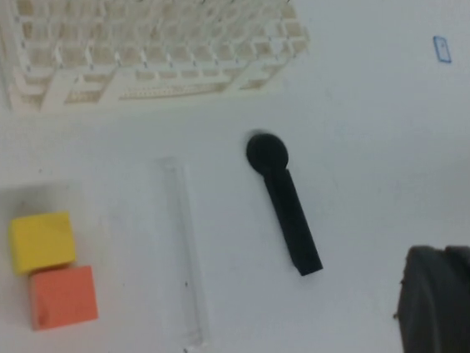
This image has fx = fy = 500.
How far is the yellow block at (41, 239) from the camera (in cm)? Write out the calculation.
Real size: about 3.5 cm
Edge pixels: (38, 215), (45, 267)
Size in pixels = sqrt((45 - 38)^2 + (267 - 215)^2) = 52 px
Depth = focal length * real size / size in pixels = 500 * 3.5 / 52 = 33.7 cm
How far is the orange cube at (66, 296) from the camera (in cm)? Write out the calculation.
Real size: about 3.9 cm
Edge pixels: (31, 302), (94, 293)
Size in pixels = sqrt((94 - 31)^2 + (302 - 293)^2) = 64 px
Depth = focal length * real size / size in pixels = 500 * 3.9 / 64 = 30.5 cm
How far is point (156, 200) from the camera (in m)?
0.395
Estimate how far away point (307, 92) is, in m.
0.505
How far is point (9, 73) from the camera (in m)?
0.374
